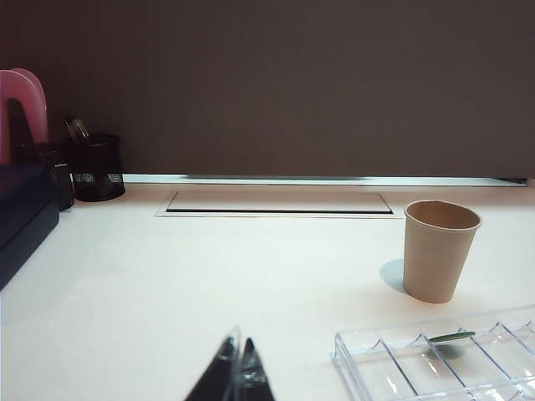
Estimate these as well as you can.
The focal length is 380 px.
(1) which of the paper cup and the dark box does the camera see from farther away
Options: the dark box | the paper cup
Solution: the dark box
(2) How long is the paper cup, measured along its longest visible side?
Options: 11.0 centimetres | 2.8 centimetres | 22.0 centimetres | 5.5 centimetres
Solution: 11.0 centimetres
